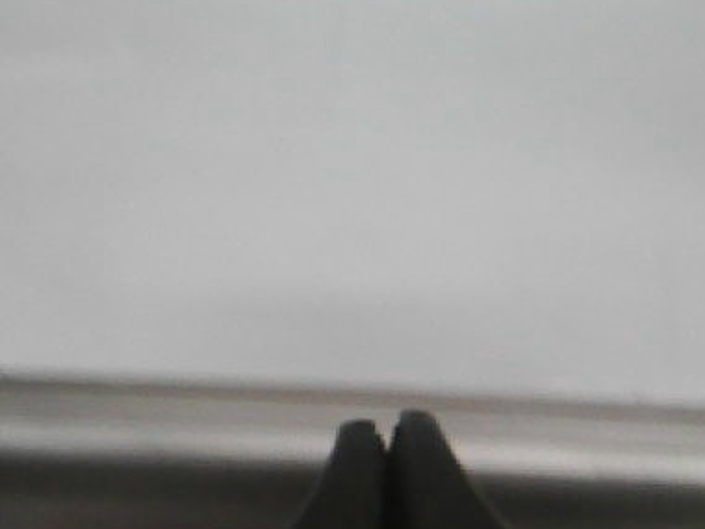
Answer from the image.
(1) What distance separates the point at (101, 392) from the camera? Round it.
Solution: I'd say 24 centimetres.
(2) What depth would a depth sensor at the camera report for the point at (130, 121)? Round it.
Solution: 25 centimetres from the camera.
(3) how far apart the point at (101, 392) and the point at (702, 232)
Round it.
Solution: 16 centimetres or so.
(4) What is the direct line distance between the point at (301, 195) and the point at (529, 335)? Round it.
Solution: Around 7 centimetres.
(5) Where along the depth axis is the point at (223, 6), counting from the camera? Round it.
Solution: Estimated at 26 centimetres.
